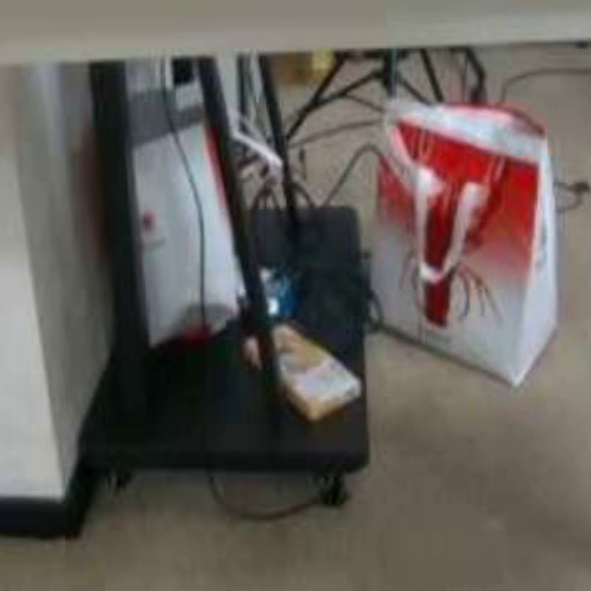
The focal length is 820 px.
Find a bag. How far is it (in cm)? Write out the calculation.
Position in the image: (462, 233)
Edges: (374, 237), (553, 248)
Size in pixels = sqrt((553 - 374)**2 + (248 - 237)**2) = 179 px
True size ~ 30.7 cm
Depth = focal length * true size / size in pixels = 820 * 30.7 / 179 = 140.6 cm
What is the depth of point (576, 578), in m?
1.07
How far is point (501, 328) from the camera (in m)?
1.36
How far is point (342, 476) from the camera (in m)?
1.21
